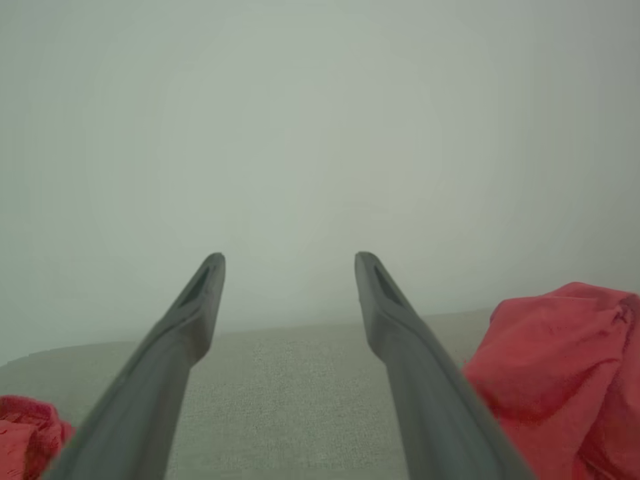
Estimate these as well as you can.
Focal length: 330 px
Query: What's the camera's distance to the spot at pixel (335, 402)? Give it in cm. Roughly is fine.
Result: 31
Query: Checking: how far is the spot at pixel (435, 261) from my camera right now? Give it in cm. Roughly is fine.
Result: 64
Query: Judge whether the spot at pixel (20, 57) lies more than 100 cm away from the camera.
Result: no
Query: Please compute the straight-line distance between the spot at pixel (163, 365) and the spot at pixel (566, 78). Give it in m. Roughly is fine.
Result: 0.77
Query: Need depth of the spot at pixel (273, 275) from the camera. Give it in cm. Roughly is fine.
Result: 58
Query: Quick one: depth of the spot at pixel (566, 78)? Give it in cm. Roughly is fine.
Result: 60
